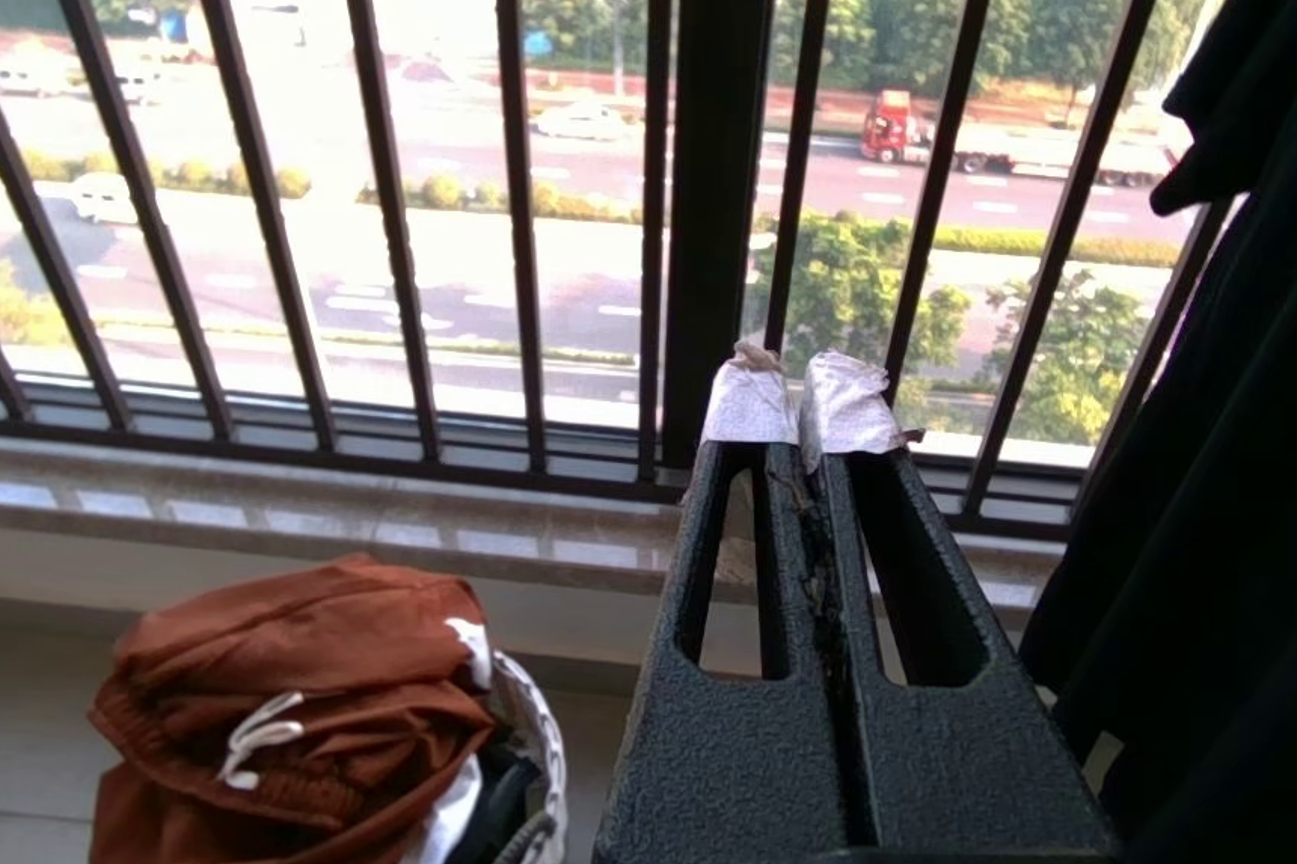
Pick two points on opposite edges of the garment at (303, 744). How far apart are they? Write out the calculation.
Actual size ≈ 27.2 cm
Edges: (113, 744), (481, 744)
Size in the image = 481 - 113 = 368 px
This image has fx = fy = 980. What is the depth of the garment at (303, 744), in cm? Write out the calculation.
Depth = focal length * actual size / size in the image = 980 * 27.2 / 368 = 72.4 cm
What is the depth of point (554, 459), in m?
1.159
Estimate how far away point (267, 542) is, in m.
1.158
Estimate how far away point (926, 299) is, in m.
1.008
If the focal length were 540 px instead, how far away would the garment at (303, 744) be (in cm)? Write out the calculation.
Depth = focal length * actual size / size in the image = 540 * 27.2 / 368 = 39.9 cm
